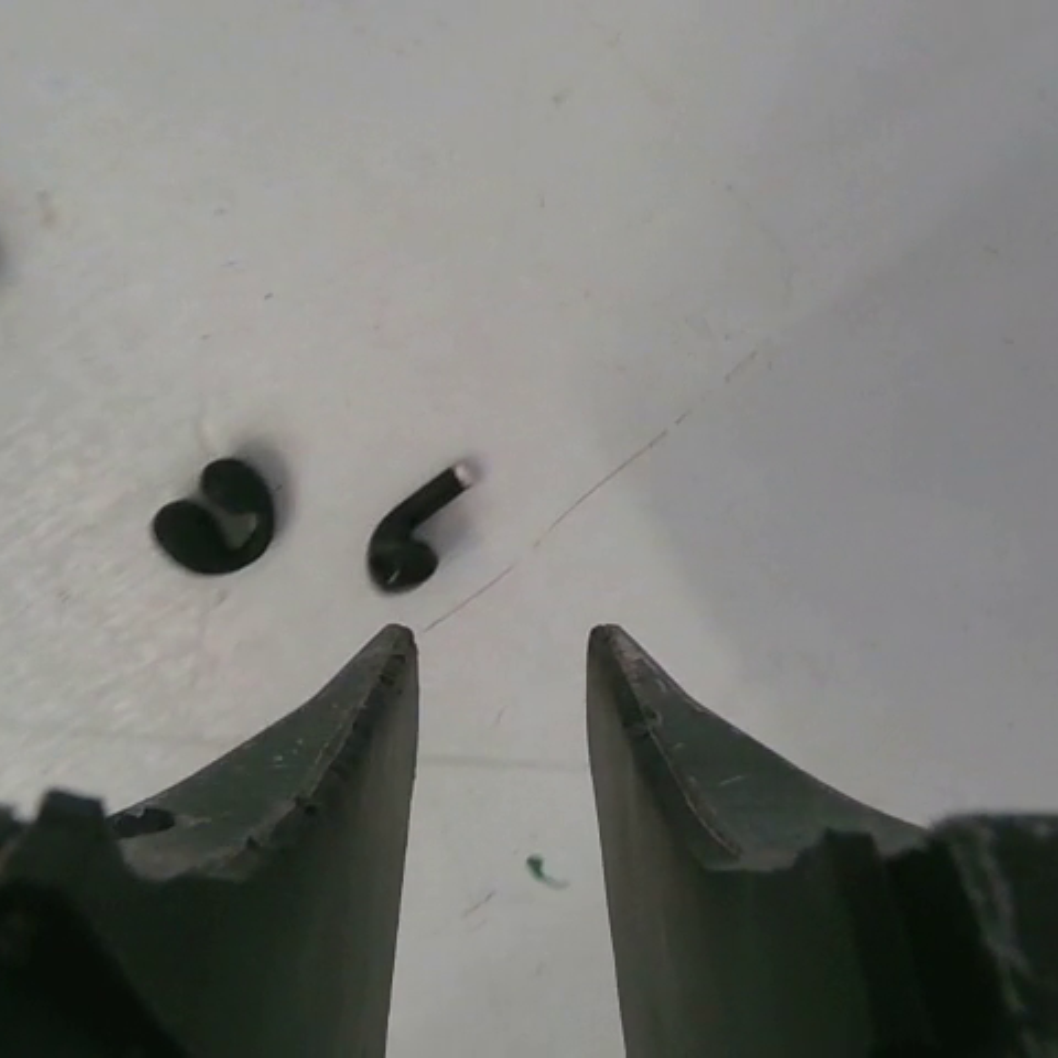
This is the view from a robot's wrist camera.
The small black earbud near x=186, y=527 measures 26 millimetres across.
